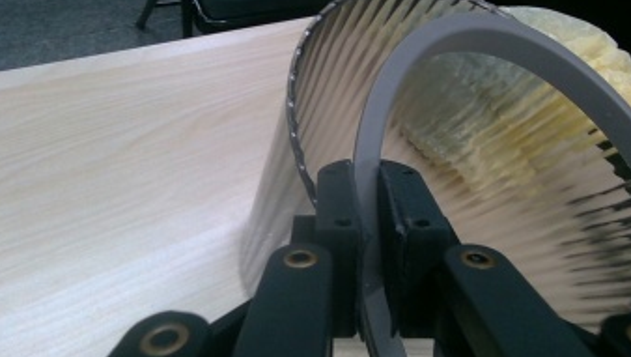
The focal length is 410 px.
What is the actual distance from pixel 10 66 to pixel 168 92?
88.8 cm

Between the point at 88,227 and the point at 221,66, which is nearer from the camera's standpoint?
the point at 88,227

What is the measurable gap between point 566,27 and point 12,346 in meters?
0.59

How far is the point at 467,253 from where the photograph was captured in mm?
73

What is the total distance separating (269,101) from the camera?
0.47 meters

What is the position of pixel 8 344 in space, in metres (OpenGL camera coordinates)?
(-0.225, -0.122, -0.304)

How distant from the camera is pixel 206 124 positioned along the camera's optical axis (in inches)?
16.93

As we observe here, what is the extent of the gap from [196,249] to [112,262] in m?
0.07

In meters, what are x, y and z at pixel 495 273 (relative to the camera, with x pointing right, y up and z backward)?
(0.030, -0.016, -0.067)

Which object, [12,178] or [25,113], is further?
[25,113]

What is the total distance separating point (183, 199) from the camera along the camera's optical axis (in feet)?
1.28

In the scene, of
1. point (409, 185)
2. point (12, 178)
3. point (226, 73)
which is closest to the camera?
point (409, 185)

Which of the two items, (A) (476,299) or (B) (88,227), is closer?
(A) (476,299)

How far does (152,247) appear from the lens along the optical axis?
36.3 centimetres

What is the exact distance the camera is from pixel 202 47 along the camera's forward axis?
1.539ft

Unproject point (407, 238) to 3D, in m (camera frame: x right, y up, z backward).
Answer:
(0.017, -0.011, -0.076)

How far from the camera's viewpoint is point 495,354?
5.3 centimetres

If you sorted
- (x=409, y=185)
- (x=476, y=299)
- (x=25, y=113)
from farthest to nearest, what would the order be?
(x=25, y=113) → (x=409, y=185) → (x=476, y=299)

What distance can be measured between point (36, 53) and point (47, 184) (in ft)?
3.08

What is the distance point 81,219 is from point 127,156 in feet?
0.23

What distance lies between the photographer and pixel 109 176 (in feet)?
1.23

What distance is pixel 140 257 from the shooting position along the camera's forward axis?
35.7 centimetres
